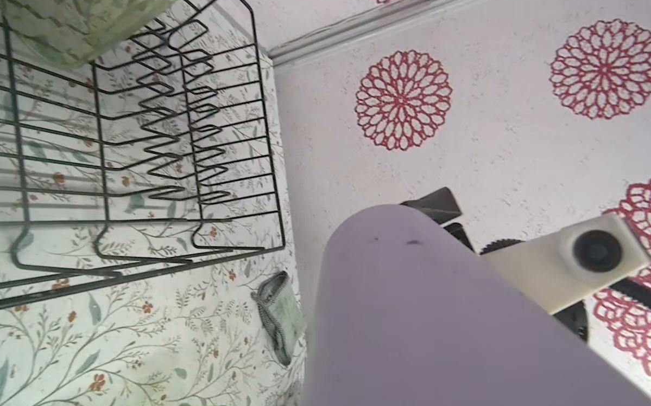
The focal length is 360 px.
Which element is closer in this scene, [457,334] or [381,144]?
[457,334]

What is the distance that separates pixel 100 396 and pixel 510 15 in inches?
35.30

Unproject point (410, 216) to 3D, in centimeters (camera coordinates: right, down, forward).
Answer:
(3.6, 0.6, 16.1)

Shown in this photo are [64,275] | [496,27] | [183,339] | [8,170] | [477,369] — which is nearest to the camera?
[477,369]

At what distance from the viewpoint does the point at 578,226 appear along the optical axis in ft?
0.726

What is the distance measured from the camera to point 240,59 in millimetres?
715

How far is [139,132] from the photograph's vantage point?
0.436 m

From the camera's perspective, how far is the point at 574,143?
72.5 cm

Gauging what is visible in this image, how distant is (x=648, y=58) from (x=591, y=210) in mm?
262

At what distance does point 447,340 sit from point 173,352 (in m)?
0.437

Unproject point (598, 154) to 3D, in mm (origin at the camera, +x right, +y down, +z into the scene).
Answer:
(496, -81, 711)

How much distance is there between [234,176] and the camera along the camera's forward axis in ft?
2.062

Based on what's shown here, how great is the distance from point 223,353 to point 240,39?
1.832ft

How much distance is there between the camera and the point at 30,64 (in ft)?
1.052

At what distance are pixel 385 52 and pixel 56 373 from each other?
2.648 ft

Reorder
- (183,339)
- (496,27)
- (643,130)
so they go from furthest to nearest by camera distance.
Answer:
(496,27), (643,130), (183,339)

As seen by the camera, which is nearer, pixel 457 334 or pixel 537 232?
pixel 457 334

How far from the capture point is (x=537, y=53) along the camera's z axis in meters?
0.751

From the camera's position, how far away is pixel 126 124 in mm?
418

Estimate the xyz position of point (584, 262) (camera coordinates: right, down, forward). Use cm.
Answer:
(14.6, 3.2, 21.8)

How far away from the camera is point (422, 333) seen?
82 mm

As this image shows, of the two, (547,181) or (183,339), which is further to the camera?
(547,181)

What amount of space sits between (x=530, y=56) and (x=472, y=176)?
0.783 ft
